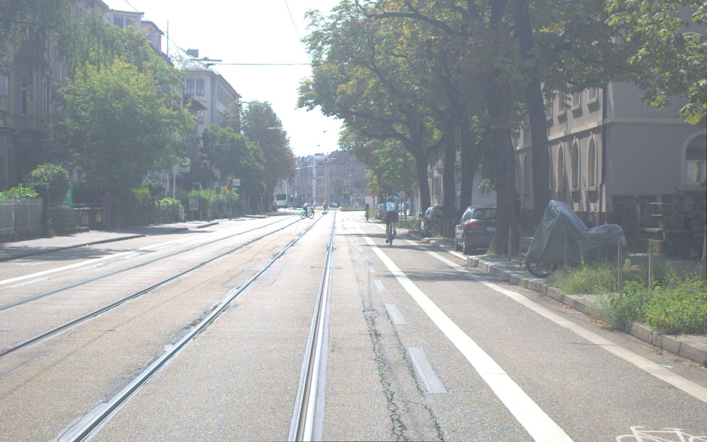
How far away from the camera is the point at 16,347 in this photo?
13.0 m

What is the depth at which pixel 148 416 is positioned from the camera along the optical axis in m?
9.06

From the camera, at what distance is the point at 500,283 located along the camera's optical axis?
25.8 metres

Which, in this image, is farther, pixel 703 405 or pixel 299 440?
pixel 703 405

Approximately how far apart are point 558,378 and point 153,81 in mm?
57624

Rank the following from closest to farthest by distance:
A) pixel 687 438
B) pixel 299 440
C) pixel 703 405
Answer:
pixel 299 440, pixel 687 438, pixel 703 405

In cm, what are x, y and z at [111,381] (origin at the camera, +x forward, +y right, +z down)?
(1077, -204, 140)

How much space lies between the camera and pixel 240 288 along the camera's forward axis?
73.3 feet

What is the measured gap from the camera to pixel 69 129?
2636 inches

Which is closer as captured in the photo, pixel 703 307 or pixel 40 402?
pixel 40 402

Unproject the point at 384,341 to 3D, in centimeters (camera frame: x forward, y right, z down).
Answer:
(1411, 38, 139)

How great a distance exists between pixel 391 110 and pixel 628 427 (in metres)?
54.1

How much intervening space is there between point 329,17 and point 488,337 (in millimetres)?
37397

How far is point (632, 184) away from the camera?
40.2m

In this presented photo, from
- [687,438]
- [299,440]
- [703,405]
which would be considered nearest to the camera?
[299,440]

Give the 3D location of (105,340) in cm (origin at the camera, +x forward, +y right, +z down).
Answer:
(1379, -269, 135)

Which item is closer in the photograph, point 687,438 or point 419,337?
point 687,438

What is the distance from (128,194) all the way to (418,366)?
55193mm

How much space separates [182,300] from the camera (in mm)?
19390

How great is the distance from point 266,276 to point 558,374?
15134 millimetres

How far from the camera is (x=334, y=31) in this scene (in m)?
50.5

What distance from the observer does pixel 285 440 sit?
8.17m

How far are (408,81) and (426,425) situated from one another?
41.9 meters
